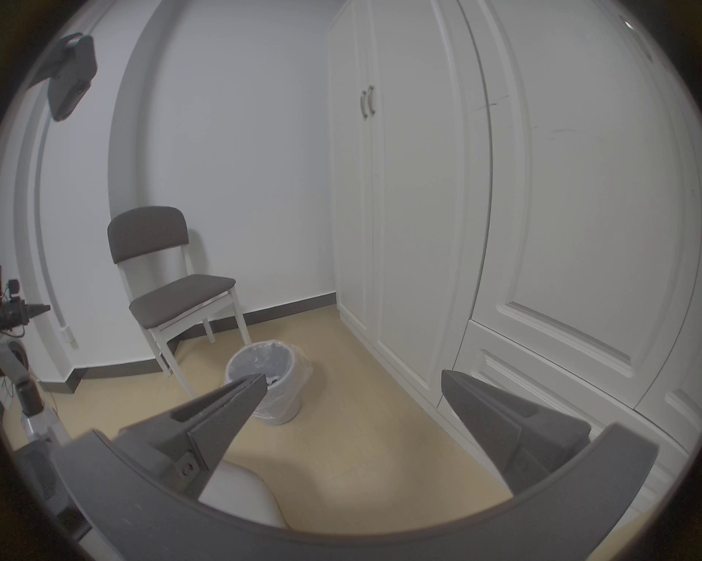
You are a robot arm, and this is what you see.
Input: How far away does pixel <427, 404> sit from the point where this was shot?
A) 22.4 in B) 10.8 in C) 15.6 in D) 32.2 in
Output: A
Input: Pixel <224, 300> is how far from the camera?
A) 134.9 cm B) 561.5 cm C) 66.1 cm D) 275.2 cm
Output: C
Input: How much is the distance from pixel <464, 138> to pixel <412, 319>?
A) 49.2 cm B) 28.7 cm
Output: A
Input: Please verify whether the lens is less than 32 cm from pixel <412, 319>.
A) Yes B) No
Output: B
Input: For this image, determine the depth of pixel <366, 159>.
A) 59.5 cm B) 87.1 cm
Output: A
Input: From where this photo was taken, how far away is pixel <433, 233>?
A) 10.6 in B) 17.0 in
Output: B
